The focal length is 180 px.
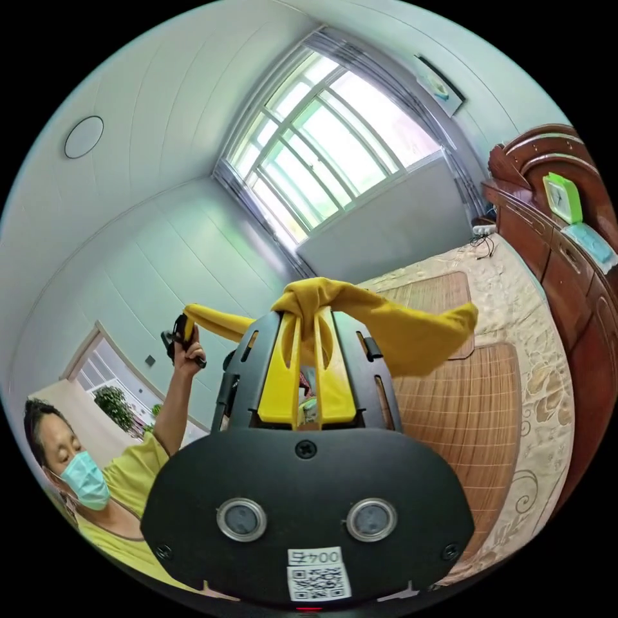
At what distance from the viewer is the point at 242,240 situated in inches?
119.31

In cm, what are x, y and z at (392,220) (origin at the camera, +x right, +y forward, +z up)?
(108.1, 206.0, 122.2)

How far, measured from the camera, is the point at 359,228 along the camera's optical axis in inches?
93.64

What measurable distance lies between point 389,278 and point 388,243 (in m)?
0.927

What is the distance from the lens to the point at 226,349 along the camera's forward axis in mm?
2620

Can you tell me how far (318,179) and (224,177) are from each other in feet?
6.205

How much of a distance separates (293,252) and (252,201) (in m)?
1.247

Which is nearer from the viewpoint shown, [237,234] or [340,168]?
[340,168]

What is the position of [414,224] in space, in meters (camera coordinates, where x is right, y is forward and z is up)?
(1.343, 1.935, 1.134)

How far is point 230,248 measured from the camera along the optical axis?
2.884 meters

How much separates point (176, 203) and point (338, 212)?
2.774 meters

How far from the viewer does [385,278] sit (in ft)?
5.677

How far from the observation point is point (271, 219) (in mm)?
3094

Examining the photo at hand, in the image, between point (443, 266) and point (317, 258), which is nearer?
point (443, 266)

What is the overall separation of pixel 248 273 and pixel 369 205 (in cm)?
224.1

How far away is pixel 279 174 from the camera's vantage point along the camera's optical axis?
8.076ft

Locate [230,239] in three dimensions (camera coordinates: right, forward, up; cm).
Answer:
(-142.7, 288.5, 132.2)

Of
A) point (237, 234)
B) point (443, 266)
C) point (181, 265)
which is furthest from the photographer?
point (237, 234)

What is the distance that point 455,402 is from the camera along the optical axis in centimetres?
54.4

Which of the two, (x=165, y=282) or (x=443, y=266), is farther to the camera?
(x=165, y=282)

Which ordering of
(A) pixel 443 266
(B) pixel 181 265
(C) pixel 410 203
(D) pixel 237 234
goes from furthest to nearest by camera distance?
(D) pixel 237 234
(B) pixel 181 265
(C) pixel 410 203
(A) pixel 443 266

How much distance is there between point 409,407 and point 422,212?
221.6 centimetres

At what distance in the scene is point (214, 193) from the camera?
2.732m
